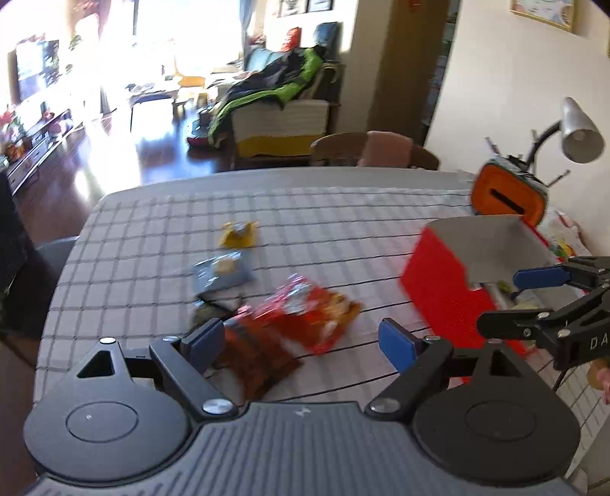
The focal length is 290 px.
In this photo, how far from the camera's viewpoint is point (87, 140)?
2.708 m

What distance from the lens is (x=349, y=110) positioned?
2.059 metres

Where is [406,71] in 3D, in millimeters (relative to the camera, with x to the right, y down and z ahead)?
(920, -1593, 2001)

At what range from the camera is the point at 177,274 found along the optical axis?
37.1cm

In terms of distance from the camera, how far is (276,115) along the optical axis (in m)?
1.756

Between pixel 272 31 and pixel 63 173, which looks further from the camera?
pixel 272 31

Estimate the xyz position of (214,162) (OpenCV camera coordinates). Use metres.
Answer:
(-0.769, -0.807, 2.341)

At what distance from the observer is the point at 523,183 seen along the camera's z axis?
18.57 inches

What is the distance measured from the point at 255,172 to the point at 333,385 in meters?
0.477

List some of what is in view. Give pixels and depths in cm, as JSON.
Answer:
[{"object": "dark packet", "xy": [259, 355], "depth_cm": 25.0}]

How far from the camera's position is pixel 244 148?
1916 millimetres

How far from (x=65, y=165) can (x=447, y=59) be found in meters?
4.202

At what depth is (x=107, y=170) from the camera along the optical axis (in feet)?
7.100

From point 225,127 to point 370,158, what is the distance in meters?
1.324

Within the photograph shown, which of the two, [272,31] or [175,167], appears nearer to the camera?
[175,167]

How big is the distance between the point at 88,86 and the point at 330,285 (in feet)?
15.081

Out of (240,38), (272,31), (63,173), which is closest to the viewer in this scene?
(63,173)

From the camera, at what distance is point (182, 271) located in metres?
0.376
